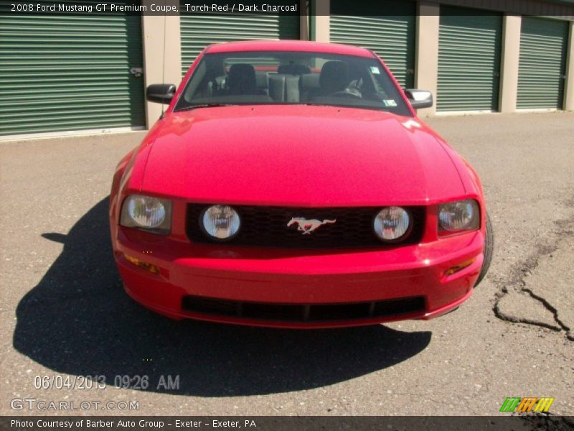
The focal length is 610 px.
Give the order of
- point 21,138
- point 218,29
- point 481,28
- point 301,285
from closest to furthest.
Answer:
point 301,285 → point 21,138 → point 218,29 → point 481,28

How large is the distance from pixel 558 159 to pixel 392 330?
6478 millimetres

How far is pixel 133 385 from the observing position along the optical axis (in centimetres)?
264

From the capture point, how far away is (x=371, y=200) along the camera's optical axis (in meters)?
2.63

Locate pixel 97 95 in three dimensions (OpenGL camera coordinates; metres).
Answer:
(-3.26, 2.07, -10.49)

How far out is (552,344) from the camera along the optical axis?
3.09 metres

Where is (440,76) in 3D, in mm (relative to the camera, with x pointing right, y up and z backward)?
(3958, 3587, -15703)

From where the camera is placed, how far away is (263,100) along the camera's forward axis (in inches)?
156

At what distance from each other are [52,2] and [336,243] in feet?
29.0

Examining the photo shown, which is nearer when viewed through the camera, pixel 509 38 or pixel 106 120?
pixel 106 120

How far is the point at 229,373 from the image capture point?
9.05 feet

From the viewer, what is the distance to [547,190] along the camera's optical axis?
6.50m

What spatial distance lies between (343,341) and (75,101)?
28.2 feet

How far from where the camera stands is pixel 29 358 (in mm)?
2832

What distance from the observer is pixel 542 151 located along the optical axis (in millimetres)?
9508

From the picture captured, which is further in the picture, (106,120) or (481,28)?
(481,28)

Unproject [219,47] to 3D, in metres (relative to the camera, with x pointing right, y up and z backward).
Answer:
(-0.52, 1.27, -4.62)

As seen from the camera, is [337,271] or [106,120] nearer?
[337,271]

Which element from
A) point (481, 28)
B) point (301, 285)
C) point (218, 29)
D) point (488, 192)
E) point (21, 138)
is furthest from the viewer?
point (481, 28)

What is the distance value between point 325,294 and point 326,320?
0.54ft

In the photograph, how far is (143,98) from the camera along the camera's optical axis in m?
11.0

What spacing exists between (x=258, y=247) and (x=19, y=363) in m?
1.23

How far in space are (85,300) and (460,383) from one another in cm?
210
